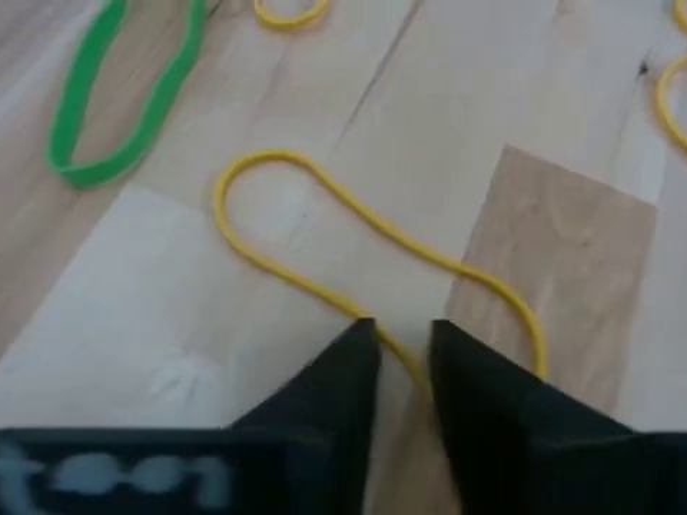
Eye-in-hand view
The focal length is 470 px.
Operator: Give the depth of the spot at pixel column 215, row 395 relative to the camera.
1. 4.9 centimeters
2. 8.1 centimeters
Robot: 2.
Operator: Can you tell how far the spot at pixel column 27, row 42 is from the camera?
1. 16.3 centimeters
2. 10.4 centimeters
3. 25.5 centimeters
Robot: 2.
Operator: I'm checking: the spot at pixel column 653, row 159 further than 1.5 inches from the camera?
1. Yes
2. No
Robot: 1.
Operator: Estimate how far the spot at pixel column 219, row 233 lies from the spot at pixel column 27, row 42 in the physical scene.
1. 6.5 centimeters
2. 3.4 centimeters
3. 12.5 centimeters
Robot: 1.
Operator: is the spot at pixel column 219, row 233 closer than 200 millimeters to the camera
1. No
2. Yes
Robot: 2.
